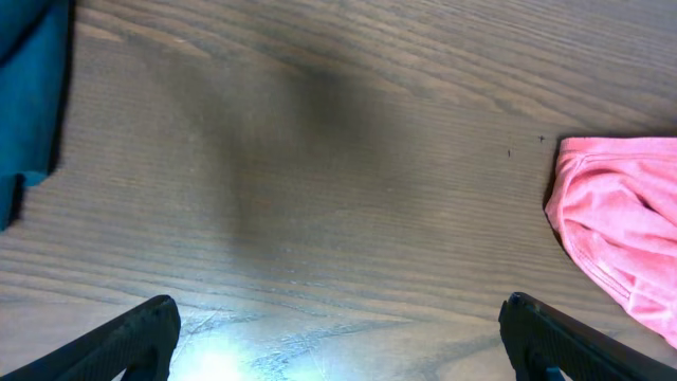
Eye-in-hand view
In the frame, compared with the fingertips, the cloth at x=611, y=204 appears higher.
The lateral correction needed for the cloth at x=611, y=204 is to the right.
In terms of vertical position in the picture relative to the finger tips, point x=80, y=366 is further down.
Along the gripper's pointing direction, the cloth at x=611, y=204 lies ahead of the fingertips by 19.6cm.
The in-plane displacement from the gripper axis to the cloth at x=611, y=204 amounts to 24.0cm right and 7.2cm down.
